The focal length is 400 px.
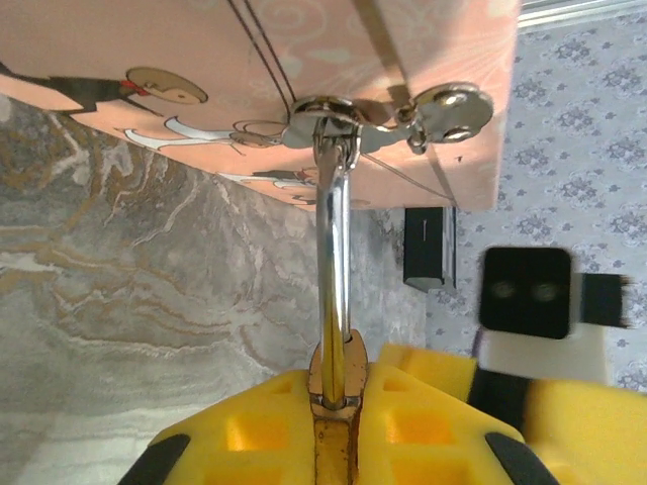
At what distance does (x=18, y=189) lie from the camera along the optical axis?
0.242ft

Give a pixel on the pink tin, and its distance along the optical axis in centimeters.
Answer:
[202, 61], 5.8 centimeters

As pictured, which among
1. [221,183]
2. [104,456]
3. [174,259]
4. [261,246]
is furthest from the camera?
[261,246]

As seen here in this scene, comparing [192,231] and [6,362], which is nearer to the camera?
[6,362]

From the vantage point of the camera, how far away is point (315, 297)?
0.206 metres

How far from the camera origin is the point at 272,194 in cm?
15.9

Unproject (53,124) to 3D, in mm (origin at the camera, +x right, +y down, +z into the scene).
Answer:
(-56, -24, 80)

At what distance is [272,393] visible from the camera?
7.7 centimetres

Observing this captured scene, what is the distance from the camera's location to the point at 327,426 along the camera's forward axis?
7.6 centimetres

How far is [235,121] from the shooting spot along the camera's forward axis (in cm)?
8.2

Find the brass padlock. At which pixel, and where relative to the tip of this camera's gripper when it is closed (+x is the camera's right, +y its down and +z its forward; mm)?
(334,303), offset (0, -23, -15)

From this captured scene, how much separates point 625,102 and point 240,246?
27.96 inches

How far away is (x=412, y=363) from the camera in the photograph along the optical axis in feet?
0.397

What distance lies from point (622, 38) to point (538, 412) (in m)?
0.763

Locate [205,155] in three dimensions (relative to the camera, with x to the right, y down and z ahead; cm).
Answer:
(-3.3, -2.4, 10.7)

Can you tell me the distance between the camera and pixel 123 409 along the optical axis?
9.5cm

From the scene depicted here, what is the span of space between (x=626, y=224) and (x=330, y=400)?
681 millimetres

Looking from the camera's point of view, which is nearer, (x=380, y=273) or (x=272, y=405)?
(x=272, y=405)

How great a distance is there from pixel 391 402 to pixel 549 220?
0.655m
